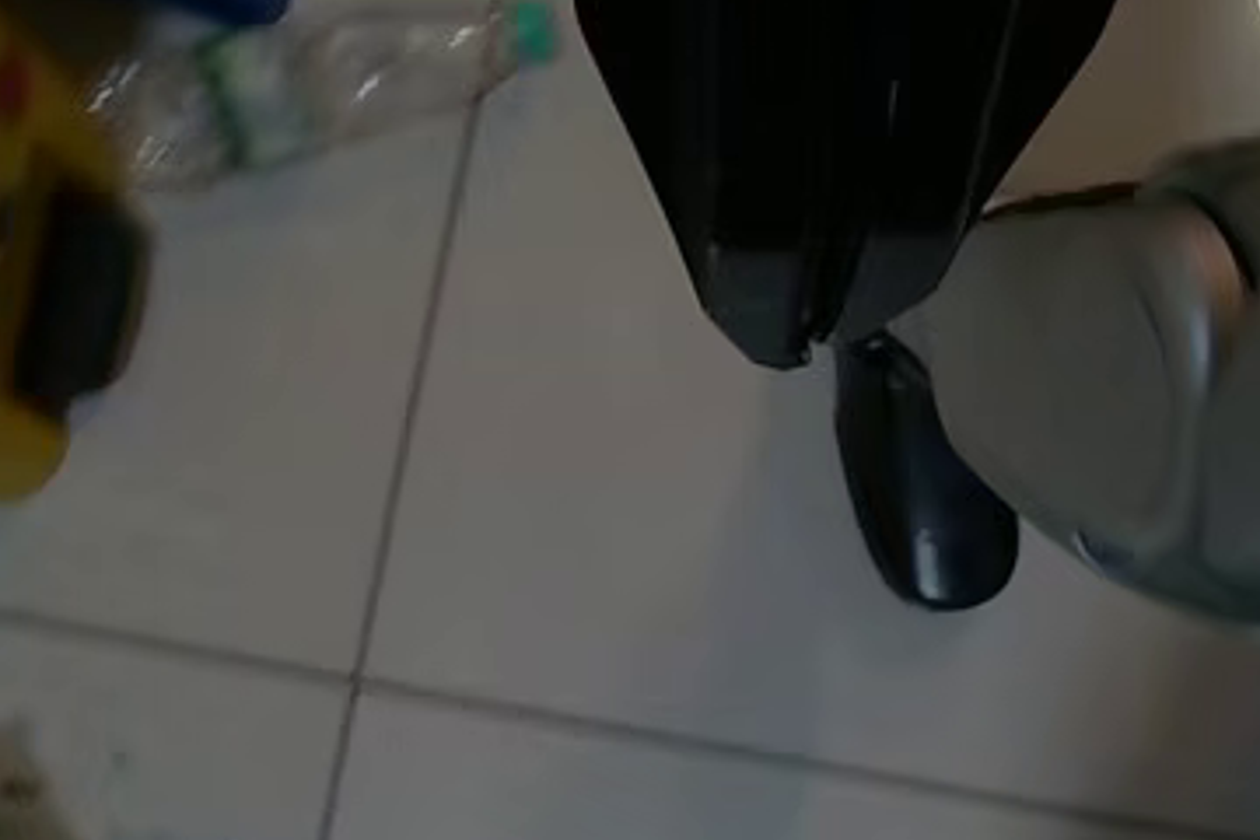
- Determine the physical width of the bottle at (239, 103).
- 53 millimeters
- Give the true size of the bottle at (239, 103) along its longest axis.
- 200 millimeters
